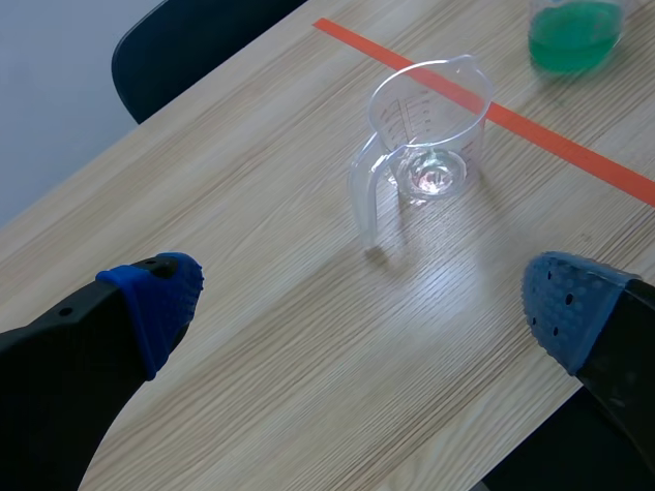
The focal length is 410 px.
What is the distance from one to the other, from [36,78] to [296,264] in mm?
705

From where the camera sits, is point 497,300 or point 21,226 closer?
point 497,300

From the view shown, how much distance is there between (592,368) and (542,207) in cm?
27.6

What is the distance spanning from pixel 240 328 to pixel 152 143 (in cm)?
32.7

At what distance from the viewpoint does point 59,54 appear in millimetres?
801

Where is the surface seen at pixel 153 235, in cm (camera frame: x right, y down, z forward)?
(-19.5, -1.1, 45.6)

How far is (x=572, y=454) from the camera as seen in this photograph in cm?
24.6

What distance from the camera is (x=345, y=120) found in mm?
453

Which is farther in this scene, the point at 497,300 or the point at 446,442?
the point at 497,300

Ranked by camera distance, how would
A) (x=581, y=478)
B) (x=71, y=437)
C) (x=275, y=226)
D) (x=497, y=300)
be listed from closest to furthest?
(x=71, y=437)
(x=581, y=478)
(x=497, y=300)
(x=275, y=226)

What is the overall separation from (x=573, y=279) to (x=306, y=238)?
1.010ft

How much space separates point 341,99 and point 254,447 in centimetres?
37.1

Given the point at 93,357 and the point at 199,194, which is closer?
the point at 93,357

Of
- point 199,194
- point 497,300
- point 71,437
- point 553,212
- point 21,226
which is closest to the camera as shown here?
point 71,437

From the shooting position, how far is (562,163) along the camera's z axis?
340 mm

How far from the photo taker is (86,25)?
0.877 metres

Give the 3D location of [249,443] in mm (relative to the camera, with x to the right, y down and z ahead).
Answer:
(-59, 151, 304)

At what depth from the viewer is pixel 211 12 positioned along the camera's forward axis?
0.606m

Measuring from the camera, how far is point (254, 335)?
0.351 metres

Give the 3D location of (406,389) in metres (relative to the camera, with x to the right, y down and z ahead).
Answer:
(0.056, 0.104, 0.289)

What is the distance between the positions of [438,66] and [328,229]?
0.546 feet

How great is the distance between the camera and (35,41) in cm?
75.9

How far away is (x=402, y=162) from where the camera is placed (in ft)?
1.038
